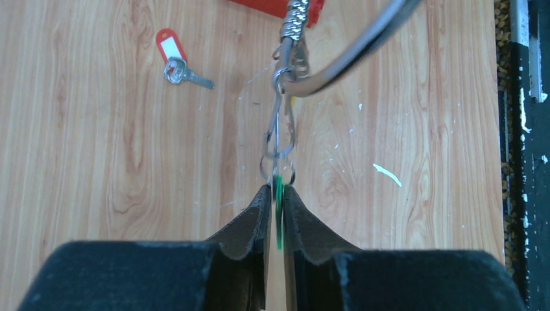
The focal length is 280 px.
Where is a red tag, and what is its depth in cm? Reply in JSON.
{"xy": [168, 45], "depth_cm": 28.5}
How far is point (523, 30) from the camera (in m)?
0.284
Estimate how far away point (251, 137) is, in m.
0.277
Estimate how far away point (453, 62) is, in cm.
28.1
